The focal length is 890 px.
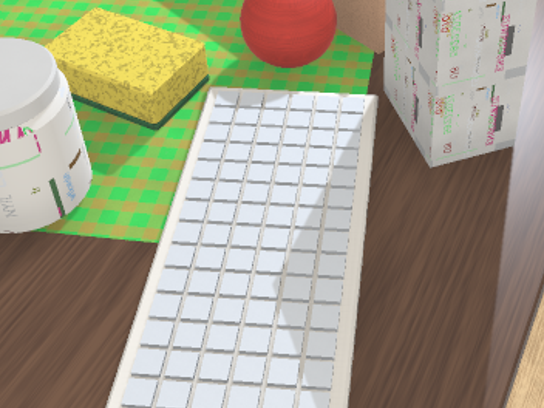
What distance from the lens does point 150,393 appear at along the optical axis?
503 millimetres

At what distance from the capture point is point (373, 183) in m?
0.621

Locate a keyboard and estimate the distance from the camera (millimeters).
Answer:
(238,348), 521 millimeters

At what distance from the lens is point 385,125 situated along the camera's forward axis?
0.661m

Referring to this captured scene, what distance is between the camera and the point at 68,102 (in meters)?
0.580

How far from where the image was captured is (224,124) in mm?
651

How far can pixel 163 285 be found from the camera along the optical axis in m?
0.552

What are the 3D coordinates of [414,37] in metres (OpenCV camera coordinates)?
(0.096, -0.112, 0.586)

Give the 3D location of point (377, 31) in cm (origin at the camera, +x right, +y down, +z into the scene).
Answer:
(8.6, -13.9, 70.5)

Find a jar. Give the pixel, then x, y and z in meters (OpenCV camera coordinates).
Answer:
[6, 135], at (-0.159, -0.042, 0.549)

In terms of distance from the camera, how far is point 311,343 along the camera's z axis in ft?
1.691

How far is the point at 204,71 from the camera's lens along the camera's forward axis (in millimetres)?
699
